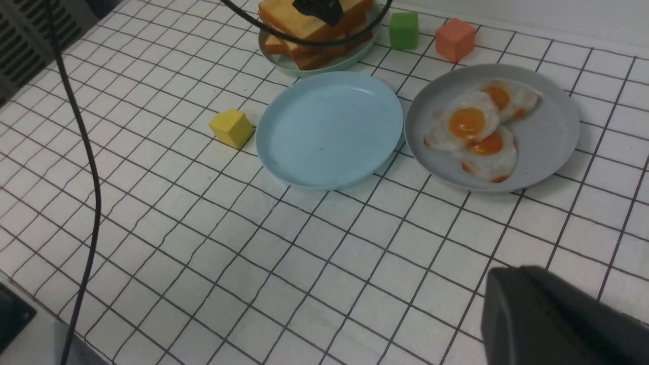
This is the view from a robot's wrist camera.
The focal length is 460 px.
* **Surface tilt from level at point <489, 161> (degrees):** 5
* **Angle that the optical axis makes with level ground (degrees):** 53
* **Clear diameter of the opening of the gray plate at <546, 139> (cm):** 17
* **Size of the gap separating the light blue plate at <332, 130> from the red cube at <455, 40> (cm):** 9
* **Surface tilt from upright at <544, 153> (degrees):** 84
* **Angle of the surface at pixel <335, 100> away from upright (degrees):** 88
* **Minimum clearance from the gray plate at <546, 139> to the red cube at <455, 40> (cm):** 3
